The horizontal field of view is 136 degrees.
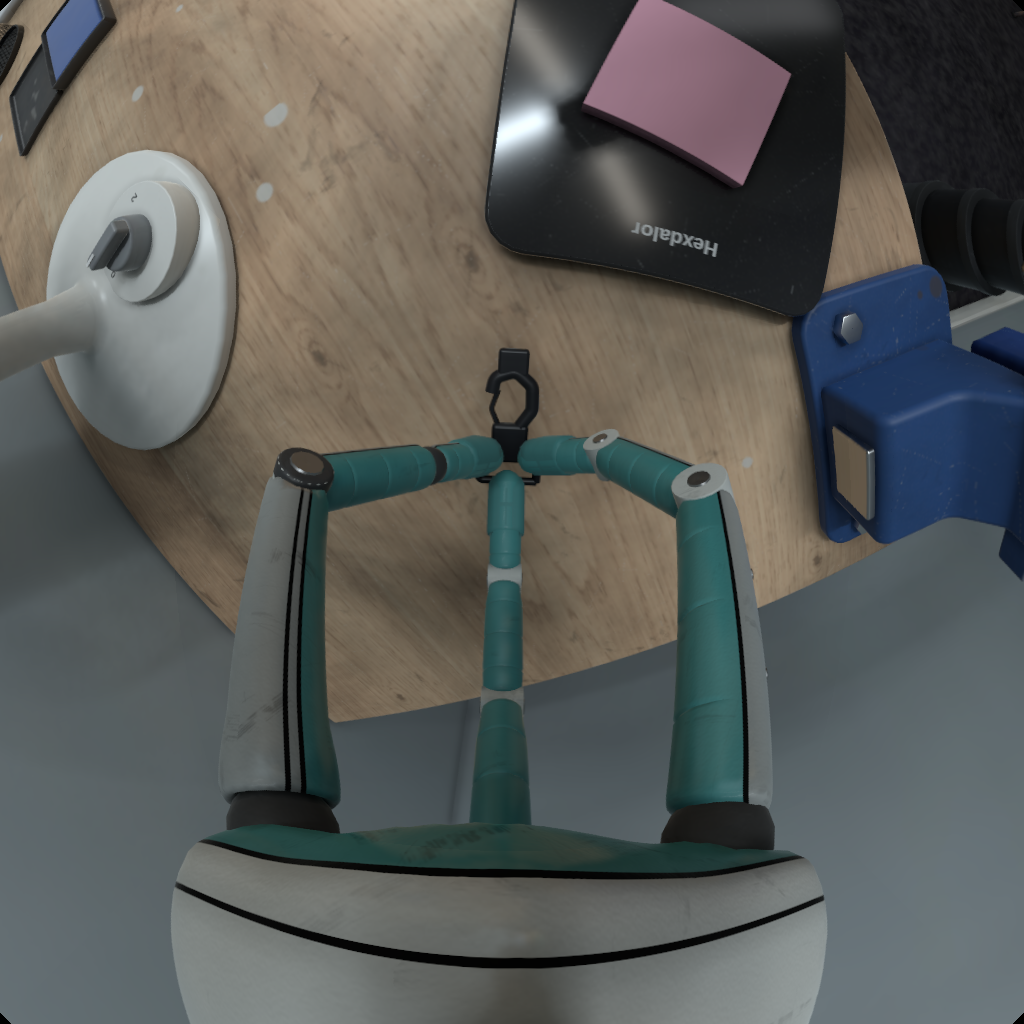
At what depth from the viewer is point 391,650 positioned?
33.2 centimetres

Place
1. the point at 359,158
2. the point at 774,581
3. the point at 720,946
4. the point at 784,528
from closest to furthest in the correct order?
the point at 720,946 → the point at 359,158 → the point at 784,528 → the point at 774,581

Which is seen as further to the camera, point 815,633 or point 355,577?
point 815,633

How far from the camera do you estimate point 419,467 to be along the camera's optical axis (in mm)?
124

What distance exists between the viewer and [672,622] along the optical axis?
300 millimetres

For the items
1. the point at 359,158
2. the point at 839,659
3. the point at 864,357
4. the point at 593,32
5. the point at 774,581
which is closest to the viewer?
the point at 593,32

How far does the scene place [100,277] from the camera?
141mm

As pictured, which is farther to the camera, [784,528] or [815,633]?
[815,633]

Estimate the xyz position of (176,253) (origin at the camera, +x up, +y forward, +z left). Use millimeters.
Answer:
(131, 144, 171)

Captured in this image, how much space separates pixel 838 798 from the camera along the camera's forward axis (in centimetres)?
29.4

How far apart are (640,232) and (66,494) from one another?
44.0cm

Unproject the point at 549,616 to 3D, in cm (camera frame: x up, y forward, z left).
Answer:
(-7.4, 30.0, -2.7)

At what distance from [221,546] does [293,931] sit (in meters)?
0.34

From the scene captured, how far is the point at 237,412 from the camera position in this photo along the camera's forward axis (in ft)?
0.74

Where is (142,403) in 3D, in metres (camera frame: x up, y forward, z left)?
(0.069, 0.198, 0.235)

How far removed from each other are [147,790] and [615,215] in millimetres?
473

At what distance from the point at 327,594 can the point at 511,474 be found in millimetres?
205

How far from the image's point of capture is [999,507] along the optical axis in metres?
0.12

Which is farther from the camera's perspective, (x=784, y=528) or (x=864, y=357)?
(x=784, y=528)

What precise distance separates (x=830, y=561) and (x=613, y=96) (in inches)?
12.81

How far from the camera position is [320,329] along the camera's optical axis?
0.20m

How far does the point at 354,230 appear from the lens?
173 mm

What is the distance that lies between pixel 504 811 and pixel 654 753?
48.4 cm
